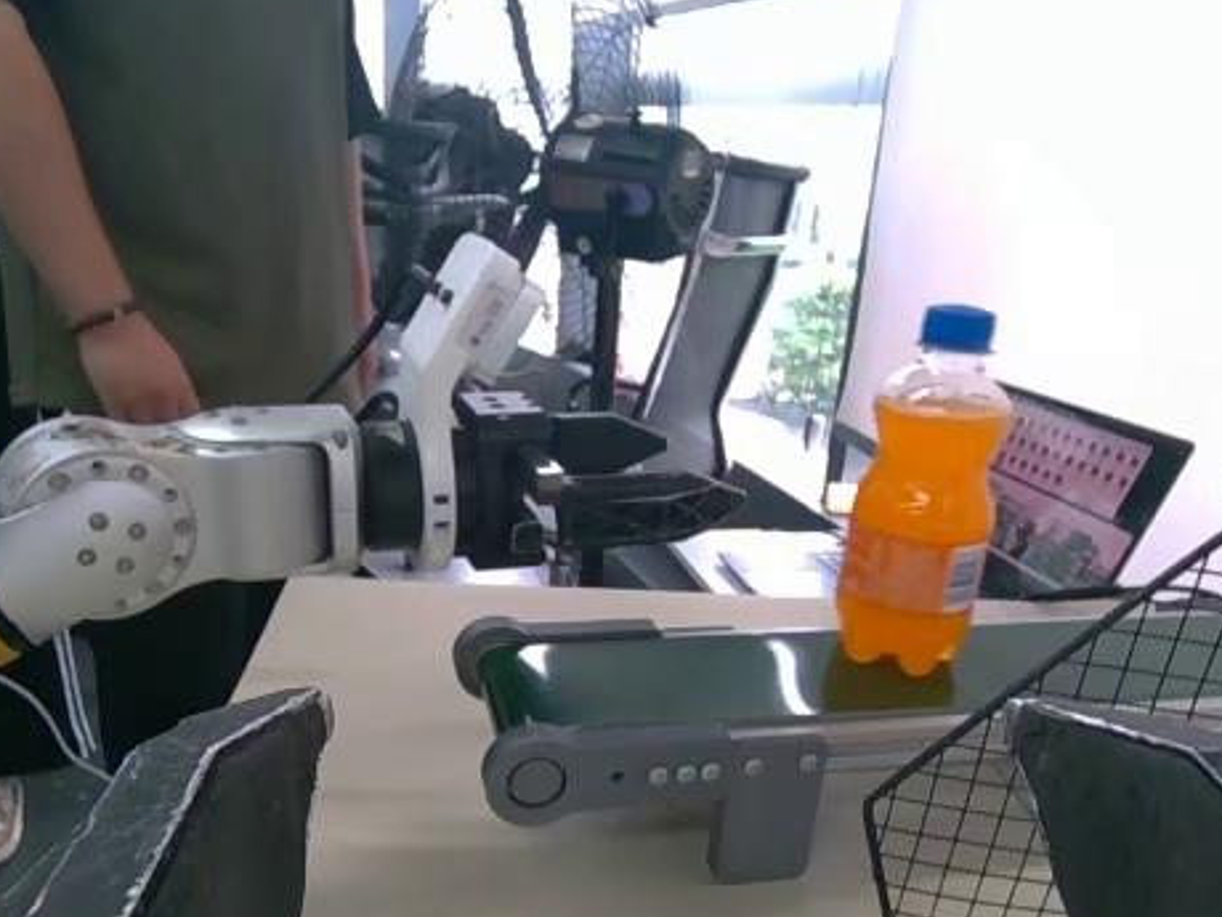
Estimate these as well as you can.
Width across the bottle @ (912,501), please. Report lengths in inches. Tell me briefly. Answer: A grasp on the bottle @ (912,501) requires a jaw opening of about 2.2 in.
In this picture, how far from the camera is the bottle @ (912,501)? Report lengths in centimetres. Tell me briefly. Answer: From the lens, the bottle @ (912,501) is about 44.3 cm away.
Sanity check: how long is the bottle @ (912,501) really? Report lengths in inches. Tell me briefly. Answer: The longest measurement of the bottle @ (912,501) is around 6.1 in.
